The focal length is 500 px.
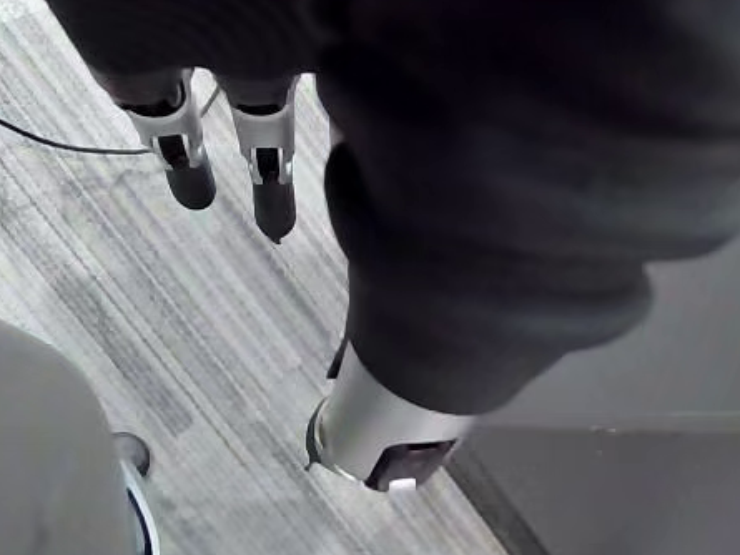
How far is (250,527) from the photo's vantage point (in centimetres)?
61.0

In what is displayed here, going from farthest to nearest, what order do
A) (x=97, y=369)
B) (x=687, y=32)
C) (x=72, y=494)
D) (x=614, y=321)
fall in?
(x=97, y=369) > (x=72, y=494) > (x=614, y=321) > (x=687, y=32)

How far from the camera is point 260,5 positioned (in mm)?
69

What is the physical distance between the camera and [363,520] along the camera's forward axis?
676mm

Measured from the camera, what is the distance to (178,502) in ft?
1.896

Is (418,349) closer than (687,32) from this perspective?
No

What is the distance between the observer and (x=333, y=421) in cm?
10.3

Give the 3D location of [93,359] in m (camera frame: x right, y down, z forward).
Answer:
(-0.329, 0.098, 0.573)

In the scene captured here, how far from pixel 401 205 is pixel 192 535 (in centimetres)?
64.5

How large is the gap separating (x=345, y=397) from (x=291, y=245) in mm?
603

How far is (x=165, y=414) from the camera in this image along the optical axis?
58.9cm

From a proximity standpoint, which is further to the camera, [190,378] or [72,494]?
[190,378]

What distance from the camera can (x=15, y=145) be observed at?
0.584m

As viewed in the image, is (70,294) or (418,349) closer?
(418,349)

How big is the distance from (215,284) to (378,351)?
59.5cm

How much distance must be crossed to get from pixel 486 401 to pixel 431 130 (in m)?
0.050

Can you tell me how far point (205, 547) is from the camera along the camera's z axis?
0.584 m

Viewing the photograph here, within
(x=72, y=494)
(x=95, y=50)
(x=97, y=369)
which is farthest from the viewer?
(x=97, y=369)

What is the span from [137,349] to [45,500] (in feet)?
1.568

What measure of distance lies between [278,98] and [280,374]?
1.852ft

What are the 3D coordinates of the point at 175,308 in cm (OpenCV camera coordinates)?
(-24.7, 3.9, 61.6)

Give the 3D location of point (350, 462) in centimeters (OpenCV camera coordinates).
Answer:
(-0.5, 4.1, 11.0)

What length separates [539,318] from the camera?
6.5cm
